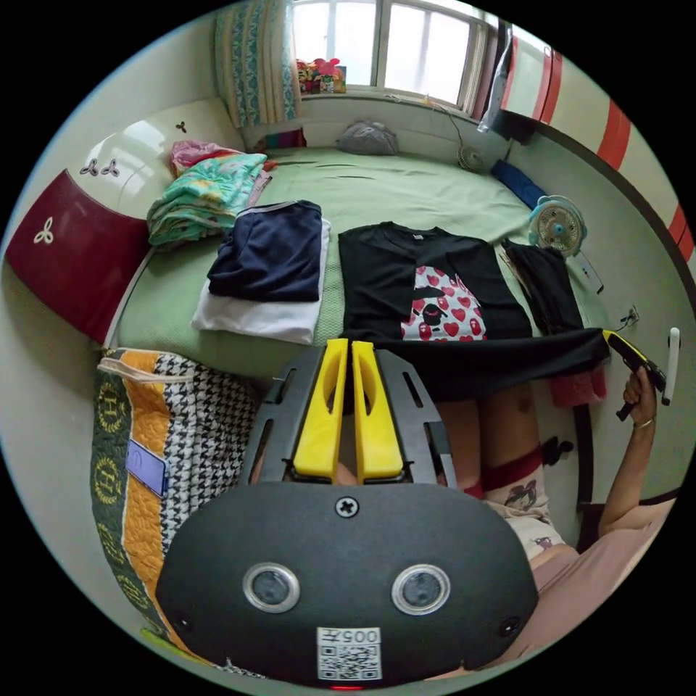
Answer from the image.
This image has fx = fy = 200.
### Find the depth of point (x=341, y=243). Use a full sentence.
Point (x=341, y=243) is at a depth of 52.0 cm.

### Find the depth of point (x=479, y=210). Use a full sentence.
Point (x=479, y=210) is at a depth of 71.4 cm.

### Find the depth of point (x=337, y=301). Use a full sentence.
Point (x=337, y=301) is at a depth of 47.9 cm.

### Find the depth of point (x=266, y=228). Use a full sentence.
Point (x=266, y=228) is at a depth of 42.6 cm.

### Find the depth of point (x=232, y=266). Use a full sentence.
Point (x=232, y=266) is at a depth of 36.6 cm.

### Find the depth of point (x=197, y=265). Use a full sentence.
Point (x=197, y=265) is at a depth of 50.0 cm.

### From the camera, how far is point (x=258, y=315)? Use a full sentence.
Relative to the camera, point (x=258, y=315) sits at a depth of 41.3 cm.

